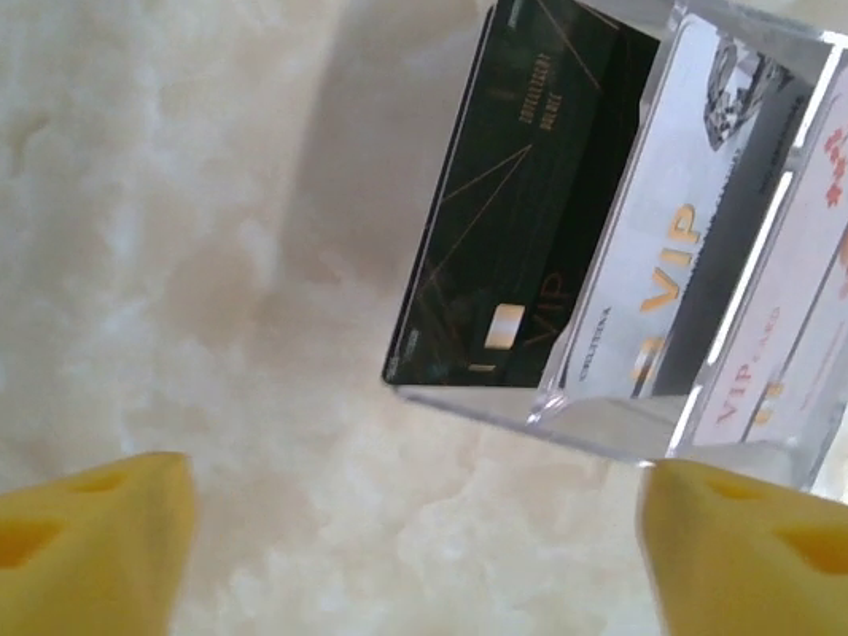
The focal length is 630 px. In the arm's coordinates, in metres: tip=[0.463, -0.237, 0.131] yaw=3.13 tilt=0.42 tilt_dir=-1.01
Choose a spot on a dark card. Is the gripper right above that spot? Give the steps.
Dark card: pixel (527, 191)
Where the gripper would land: (473, 378)
Gap right in the picture ≈ 0.011 m
Gap up in the picture ≈ 0.044 m
Picture right, in the arm's axes = (cos(yaw), sin(yaw)) = (cos(3.13), sin(3.13)) = (-1.000, 0.012)
Picture up, in the arm's axes = (-sin(yaw), cos(yaw)) = (-0.012, -1.000)
Move = gap right * picture right + gap up * picture up = 0.011 * (-1.000, 0.012) + 0.044 * (-0.012, -1.000) = (-0.012, -0.044) m
Goal = tip + move = (0.463, -0.237) + (-0.012, -0.044) = (0.451, -0.281) m
Length of the move = sqrt((-0.012)^2 + (-0.044)^2) = 0.046 m
Lined up (within 0.02 m)? 0.046 >= 0.02, so no
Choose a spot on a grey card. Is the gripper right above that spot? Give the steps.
Grey card: pixel (654, 279)
Where the gripper would land: (473, 378)
Gap right in the picture ≈ 0.041 m
Gap up in the picture ≈ 0.024 m
Picture right, in the arm's axes = (cos(yaw), sin(yaw)) = (cos(3.13), sin(3.13)) = (-1.000, 0.012)
Picture up, in the arm's axes = (-sin(yaw), cos(yaw)) = (-0.012, -1.000)
Move = gap right * picture right + gap up * picture up = 0.041 * (-1.000, 0.012) + 0.024 * (-0.012, -1.000) = (-0.041, -0.024) m
Goal = tip + move = (0.463, -0.237) + (-0.041, -0.024) = (0.422, -0.261) m
Length of the move = sqrt((-0.041)^2 + (-0.024)^2) = 0.048 m
Lined up (within 0.02 m)? 0.048 >= 0.02, so no
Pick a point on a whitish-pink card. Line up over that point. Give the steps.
Whitish-pink card: pixel (836, 271)
Where the gripper would land: (473, 378)
Gap right in the picture ≈ 0.087 m
Gap up in the picture ≈ 0.025 m
Picture right, in the arm's axes = (cos(yaw), sin(yaw)) = (cos(3.13), sin(3.13)) = (-1.000, 0.012)
Picture up, in the arm's axes = (-sin(yaw), cos(yaw)) = (-0.012, -1.000)
Move = gap right * picture right + gap up * picture up = 0.087 * (-1.000, 0.012) + 0.025 * (-0.012, -1.000) = (-0.087, -0.024) m
Goal = tip + move = (0.463, -0.237) + (-0.087, -0.024) = (0.376, -0.261) m
Length of the move = sqrt((-0.087)^2 + (-0.024)^2) = 0.090 m
Lined up already (within 0.02 m)? 0.090 >= 0.02, so no
